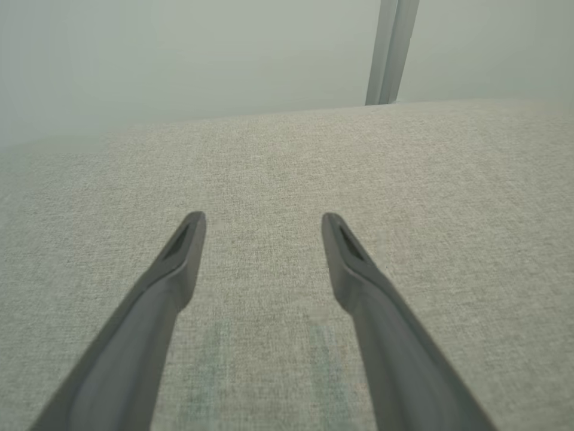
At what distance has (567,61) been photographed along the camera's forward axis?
0.64 meters

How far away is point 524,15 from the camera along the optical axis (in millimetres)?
574

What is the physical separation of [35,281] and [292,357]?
0.521ft

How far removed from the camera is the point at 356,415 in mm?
121

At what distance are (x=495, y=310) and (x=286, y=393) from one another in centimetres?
10.9

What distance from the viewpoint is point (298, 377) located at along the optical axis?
0.427 feet

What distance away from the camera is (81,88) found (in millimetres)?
542

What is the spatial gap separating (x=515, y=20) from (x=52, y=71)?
2.999ft

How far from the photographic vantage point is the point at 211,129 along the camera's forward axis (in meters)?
0.31

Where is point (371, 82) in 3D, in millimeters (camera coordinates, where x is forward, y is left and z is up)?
(634, -180, 285)

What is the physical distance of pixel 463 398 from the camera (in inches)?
2.19

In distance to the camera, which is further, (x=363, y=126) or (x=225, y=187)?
(x=363, y=126)

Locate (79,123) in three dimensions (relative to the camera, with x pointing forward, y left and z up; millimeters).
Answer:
(587, 460, 205)

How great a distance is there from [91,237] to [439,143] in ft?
0.95

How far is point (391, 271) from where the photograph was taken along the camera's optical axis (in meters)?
0.17

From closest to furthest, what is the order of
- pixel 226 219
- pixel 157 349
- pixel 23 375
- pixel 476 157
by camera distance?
pixel 157 349
pixel 23 375
pixel 226 219
pixel 476 157

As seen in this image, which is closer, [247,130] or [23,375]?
[23,375]

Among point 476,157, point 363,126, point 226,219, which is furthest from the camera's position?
point 363,126

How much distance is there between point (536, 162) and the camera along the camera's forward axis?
0.24 meters

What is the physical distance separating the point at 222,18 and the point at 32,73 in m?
0.40

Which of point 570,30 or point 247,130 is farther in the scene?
point 570,30

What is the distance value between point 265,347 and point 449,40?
699 mm

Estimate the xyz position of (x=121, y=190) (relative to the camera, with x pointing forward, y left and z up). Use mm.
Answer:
(222, 134, 20)
